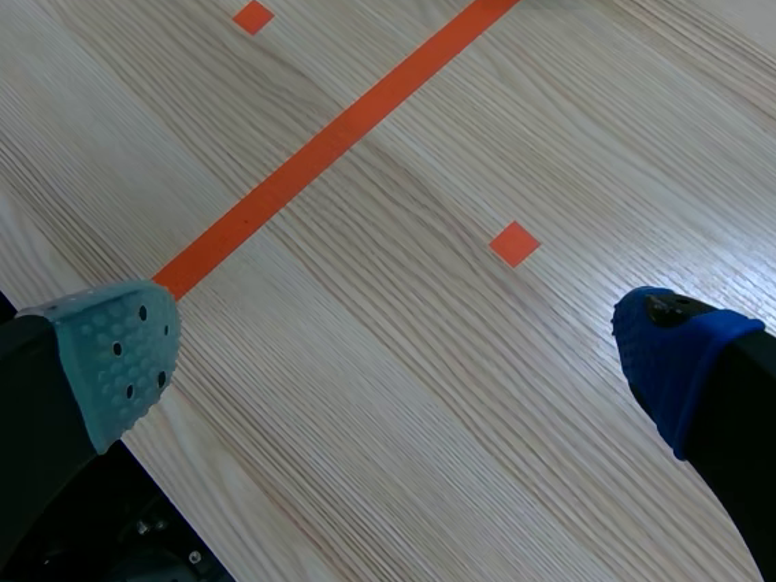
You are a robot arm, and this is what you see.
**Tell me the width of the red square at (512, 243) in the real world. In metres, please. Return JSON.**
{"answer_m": 0.019}

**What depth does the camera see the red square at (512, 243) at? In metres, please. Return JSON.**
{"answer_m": 0.284}

